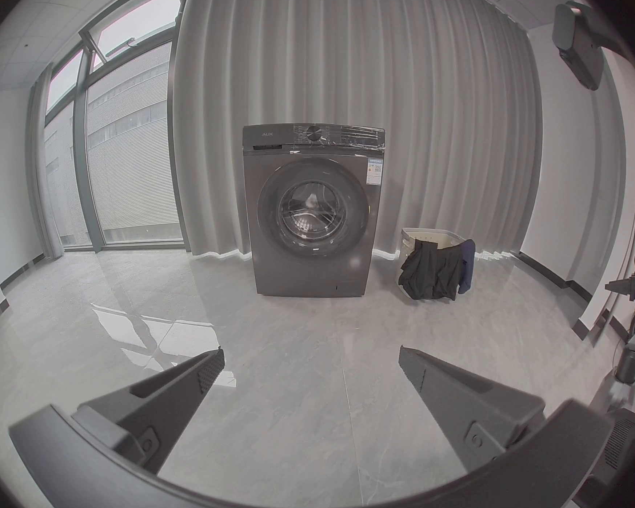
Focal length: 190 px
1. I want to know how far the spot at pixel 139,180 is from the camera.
Approximately 1242 millimetres.
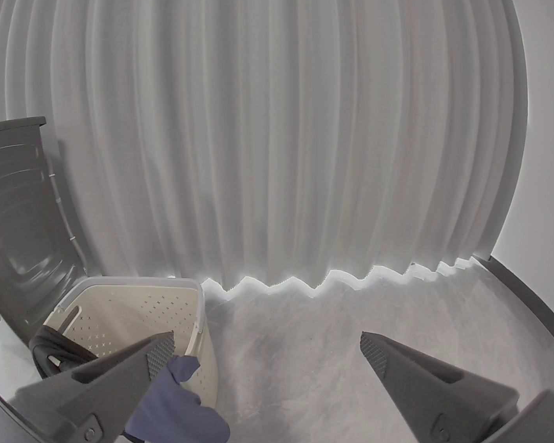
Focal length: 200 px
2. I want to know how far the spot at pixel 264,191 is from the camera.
Approximately 722 millimetres.
